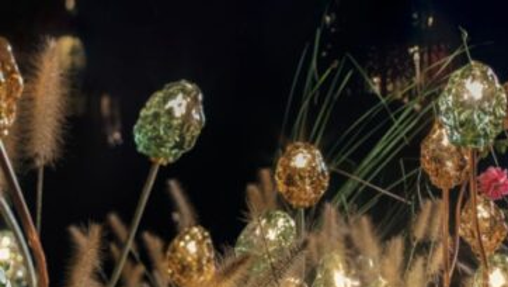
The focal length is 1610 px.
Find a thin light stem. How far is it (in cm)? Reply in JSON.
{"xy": [122, 253], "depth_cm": 143.4}
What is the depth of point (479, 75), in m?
1.269
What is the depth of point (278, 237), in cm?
151.0
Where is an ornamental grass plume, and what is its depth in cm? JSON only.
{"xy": [45, 107], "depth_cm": 145.6}
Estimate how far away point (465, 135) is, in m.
1.270
